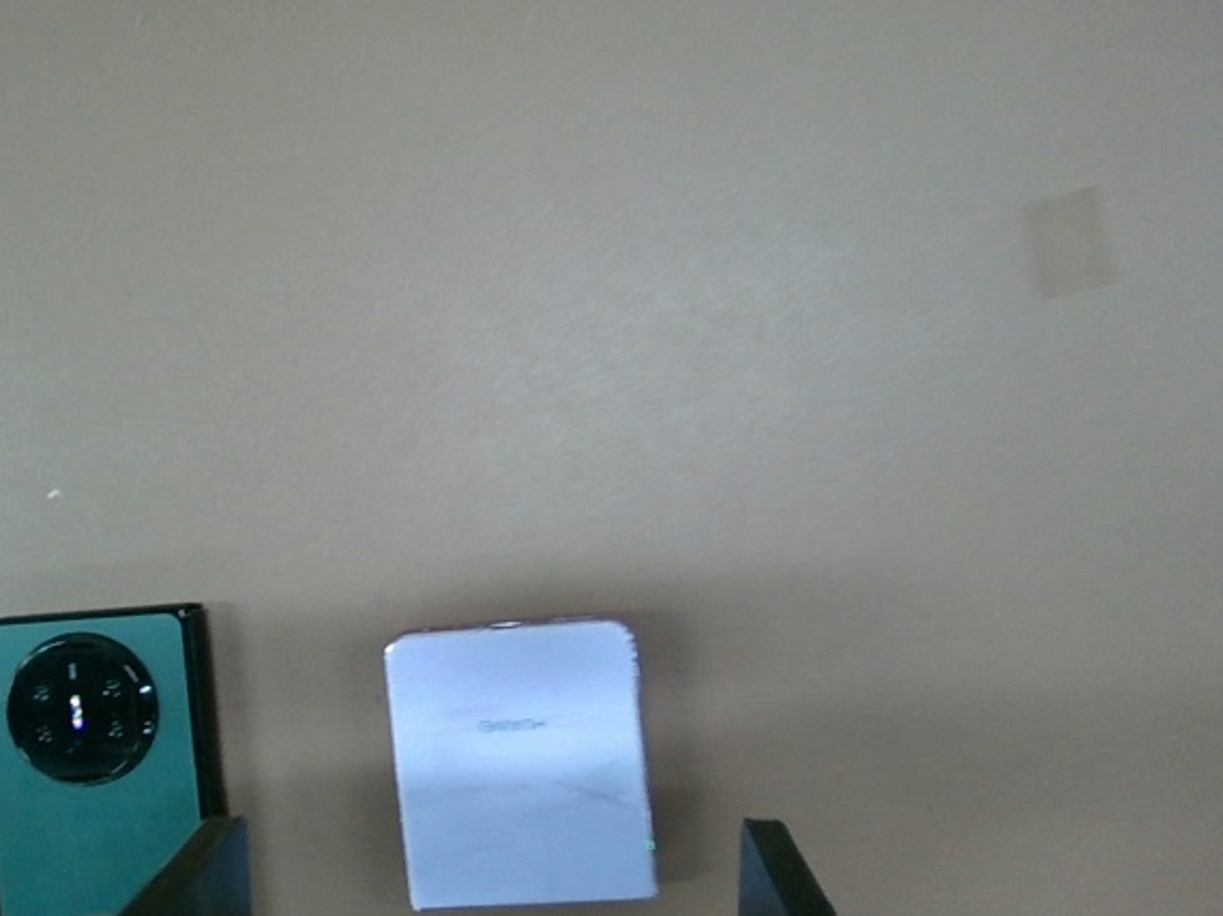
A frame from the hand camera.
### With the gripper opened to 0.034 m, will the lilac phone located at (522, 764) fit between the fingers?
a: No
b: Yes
a

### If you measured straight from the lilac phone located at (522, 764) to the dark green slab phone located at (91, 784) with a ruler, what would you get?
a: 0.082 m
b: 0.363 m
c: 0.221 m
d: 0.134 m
d

